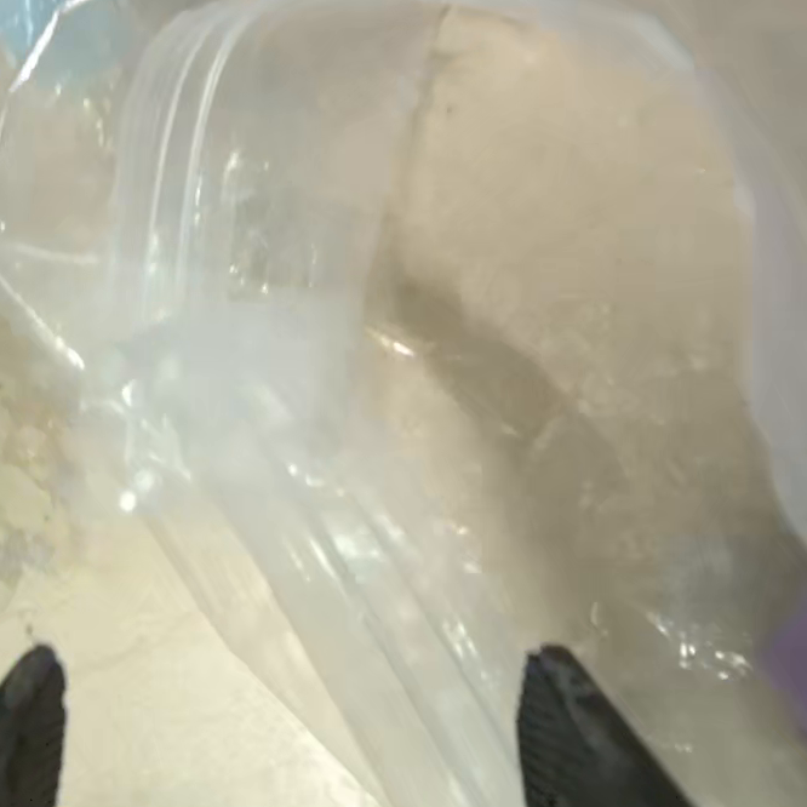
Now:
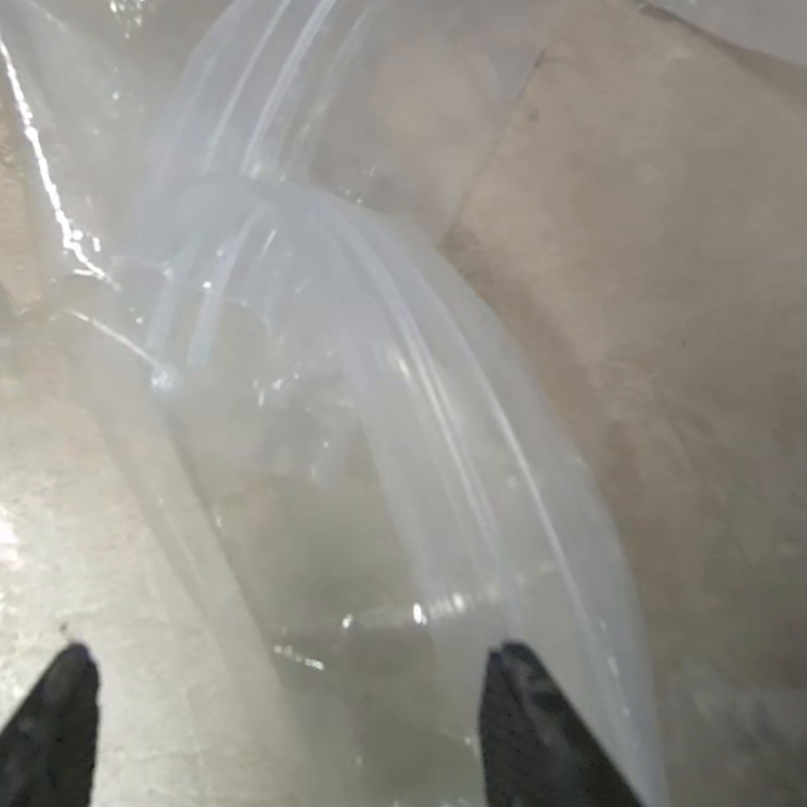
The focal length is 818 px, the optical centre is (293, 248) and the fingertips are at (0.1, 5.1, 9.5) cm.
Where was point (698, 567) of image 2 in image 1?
[659, 455]
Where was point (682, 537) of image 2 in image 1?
[640, 434]
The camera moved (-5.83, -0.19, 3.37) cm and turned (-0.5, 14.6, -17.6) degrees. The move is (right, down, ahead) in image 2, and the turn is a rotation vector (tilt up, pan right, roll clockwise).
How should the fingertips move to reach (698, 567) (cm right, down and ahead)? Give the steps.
Same point in image 1: (659, 455)
Lens distortion: small
Corrected for the turn = (659, 455) rotated by (0.5, -14.6, 17.6) degrees = (361, 498)
Parallax in x = 361 - 698 = -337 px
Pixels from centre = 361 - 293 = 68 px
Depth = (focal length * move right - pixels from centre * move ahead) / parallax = (818 * (-5.83) - 68 * 3.37) / (-337) = (-4768.94 - 229.16) / (-337) = -4998.1 / (-337) = 14.8 cm
Right of the camera ≈ 7.3 cm
Down from the camera ≈ 5.4 cm
From the fingertips = (right, down, depth) - fingertips = (7.3, 5.4, 14.8) - (0.1, 5.1, 9.5) = (7.2, 0.3, 5.3) cm
Is that point where the fingertips would close? no
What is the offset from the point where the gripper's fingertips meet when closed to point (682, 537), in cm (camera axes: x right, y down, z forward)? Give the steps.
Same point in image 1: (640, 434)
Lens distortion: small
Corrected for the turn = (640, 434) rotated by (0.5, -14.6, 17.6) degrees = (351, 475)
Parallax in x = 351 - 682 = -331 px
Pixels from centre = 351 - 293 = 58 px
Depth = (focal length * move right - pixels from centre * move ahead) / parallax = (818 * (-5.83) - 58 * 3.37) / (-331) = (-4768.94 - 195.46) / (-331) = -4964.4 / (-331) = 15.0 cm
Right of the camera ≈ 7.1 cm
Down from the camera ≈ 5.0 cm
From the fingertips = (right, down, depth) - fingertips = (7.1, 5.0, 15.0) - (0.1, 5.1, 9.5) = (7.0, -0.1, 5.5) cm
Is that point where the fingertips would close? no
